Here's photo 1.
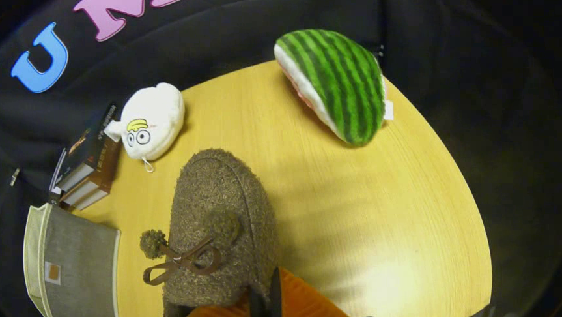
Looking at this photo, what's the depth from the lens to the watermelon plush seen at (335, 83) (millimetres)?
Depth: 268 mm.
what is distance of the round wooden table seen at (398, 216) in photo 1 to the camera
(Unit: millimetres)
245 mm from the camera.
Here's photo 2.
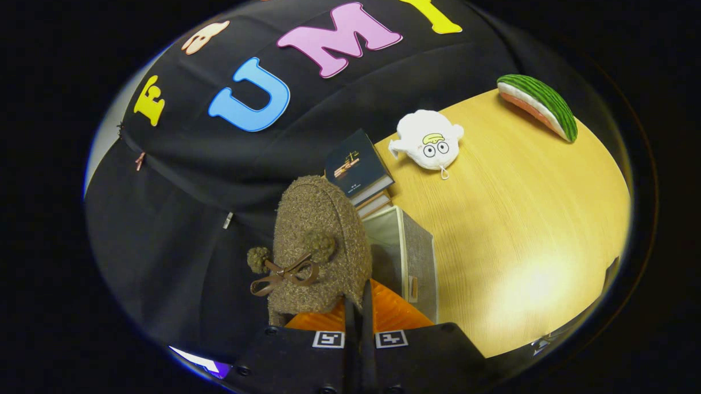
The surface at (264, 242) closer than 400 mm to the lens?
No
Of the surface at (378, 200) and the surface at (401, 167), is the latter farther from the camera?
Yes
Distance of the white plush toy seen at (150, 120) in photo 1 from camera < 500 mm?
Yes
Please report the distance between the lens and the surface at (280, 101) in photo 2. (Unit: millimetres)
Estimated at 596 mm.
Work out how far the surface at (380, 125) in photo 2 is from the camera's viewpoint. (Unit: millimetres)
714 mm, roughly.
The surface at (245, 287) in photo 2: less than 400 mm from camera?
No
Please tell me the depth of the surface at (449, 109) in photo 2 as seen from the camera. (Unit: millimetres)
The camera is 543 mm from the surface at (449, 109) in photo 2.
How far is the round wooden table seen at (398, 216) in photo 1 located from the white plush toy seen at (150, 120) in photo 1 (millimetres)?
Straight line: 467 mm.
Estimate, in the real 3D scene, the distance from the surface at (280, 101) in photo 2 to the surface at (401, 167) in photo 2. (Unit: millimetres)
approx 531 mm
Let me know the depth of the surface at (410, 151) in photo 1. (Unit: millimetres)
Close to 290 mm.
